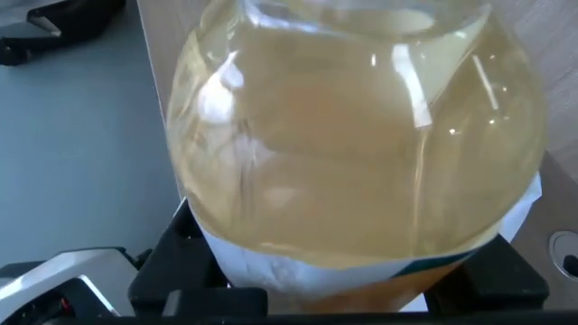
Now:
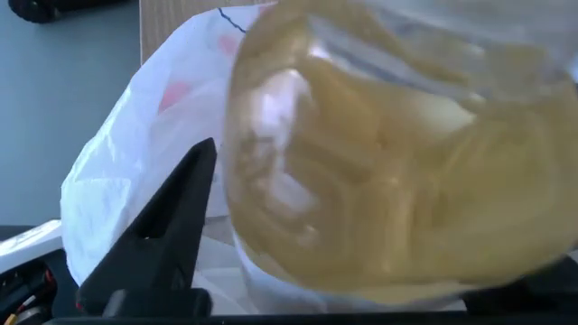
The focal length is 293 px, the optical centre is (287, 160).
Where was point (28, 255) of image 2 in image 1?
[43, 287]
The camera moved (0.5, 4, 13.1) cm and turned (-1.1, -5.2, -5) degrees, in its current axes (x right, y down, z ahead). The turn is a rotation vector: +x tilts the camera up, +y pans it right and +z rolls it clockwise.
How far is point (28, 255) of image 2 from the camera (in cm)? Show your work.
Same point in image 1: (43, 287)
Lens distortion: small
With the camera's turn undone = (43, 287) rotated by (1.1, 5.2, 5) degrees = (78, 253)
Disparity in x = 78 - 28 = 50 px
Pixels from centre = 78 - 287 = -209 px
Depth = (focal length * move right - pixels from centre * move ahead) / disparity = (293 * 0.5 - (-209) * 13.1) / 50 = (146.5 - (-2737.9)) / 50 = 2884.4 / 50 = 57.7 cm
